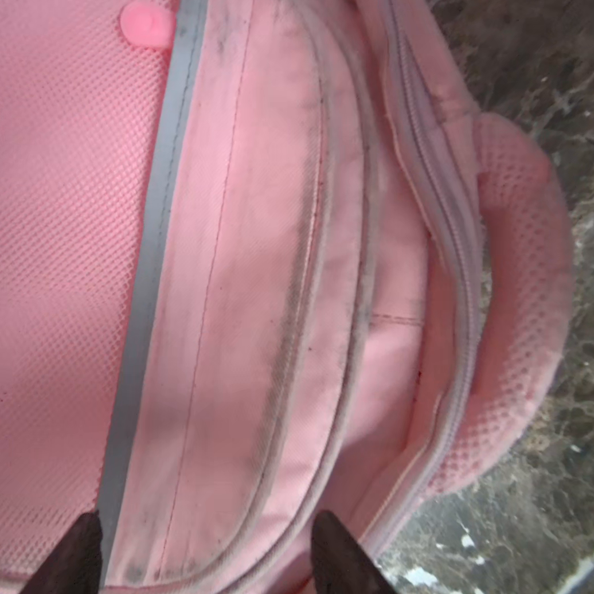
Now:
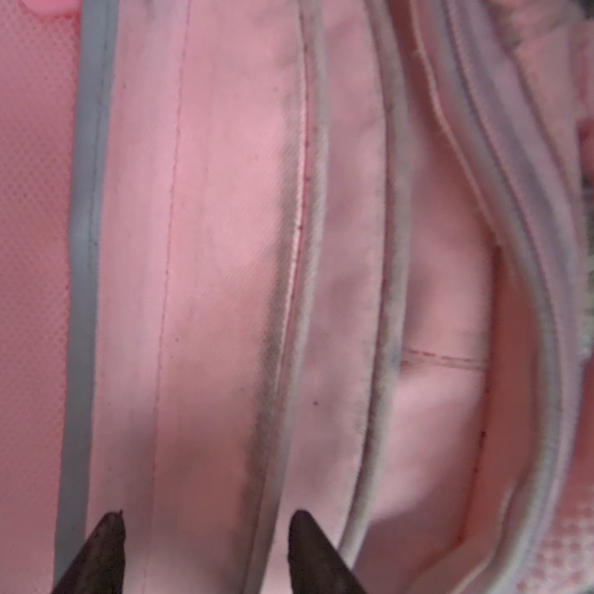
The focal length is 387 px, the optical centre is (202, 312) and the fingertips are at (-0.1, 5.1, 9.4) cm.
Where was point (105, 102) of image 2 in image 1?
[184, 114]
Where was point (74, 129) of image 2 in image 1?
[156, 130]
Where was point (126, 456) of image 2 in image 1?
[175, 374]
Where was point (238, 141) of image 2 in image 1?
[275, 153]
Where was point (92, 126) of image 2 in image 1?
[172, 129]
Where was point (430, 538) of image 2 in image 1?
[384, 449]
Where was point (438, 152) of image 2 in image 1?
[397, 180]
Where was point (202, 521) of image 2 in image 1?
[231, 424]
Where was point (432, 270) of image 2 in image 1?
[391, 258]
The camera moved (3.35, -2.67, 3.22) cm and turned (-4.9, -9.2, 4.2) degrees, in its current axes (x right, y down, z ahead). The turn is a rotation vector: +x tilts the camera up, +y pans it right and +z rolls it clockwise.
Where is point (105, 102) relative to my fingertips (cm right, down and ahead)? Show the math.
Same point in image 1: (184, 114)
Lens distortion: small
Without the rotation = (184, 114) rotated by (4.9, 9.2, -4.2) degrees = (230, 69)
Shift in x = 230 - 105 = 125 px
Pixels from centre = 230 - 202 = 28 px
Depth = (focal length * move right - pixels from centre * move ahead) / shift = (387 * 3.35 - 28 * 3.22) / 125 = (1296.45 - 90.16) / 125 = 1206.29 / 125 = 9.7 cm
Right of the camera ≈ -2.4 cm
Down from the camera ≈ -4.9 cm
Offset = (right, down, depth) - fingertips = (-2.4, -4.9, 9.7) - (-0.1, 5.1, 9.4) = (-2.3, -10.0, 0.3) cm
Between the fingers? no
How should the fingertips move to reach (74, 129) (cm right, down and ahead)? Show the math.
Same point in image 1: (156, 130)
Lens distortion: small
Without the rotation = (156, 130) rotated by (4.9, 9.2, -4.2) degrees = (203, 91)
Shift in x = 203 - 74 = 129 px
Pixels from centre = 203 - 202 = 1 px
Depth = (focal length * move right - pixels from centre * move ahead) / shift = (387 * 3.35 - 1 * 3.22) / 129 = (1296.45 - 3.22) / 129 = 1293.23 / 129 = 10.0 cm
Right of the camera ≈ -3.3 cm
Down from the camera ≈ -4.5 cm
Offset = (right, down, depth) - fingertips = (-3.3, -4.5, 10.0) - (-0.1, 5.1, 9.4) = (-3.2, -9.6, 0.6) cm
Between the fingers? no
